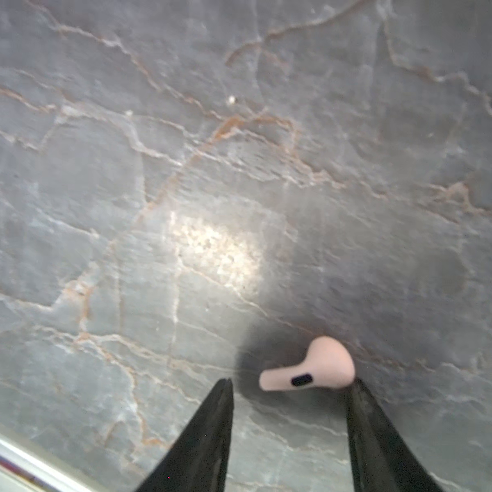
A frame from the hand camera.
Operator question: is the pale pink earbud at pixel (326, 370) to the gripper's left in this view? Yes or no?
No
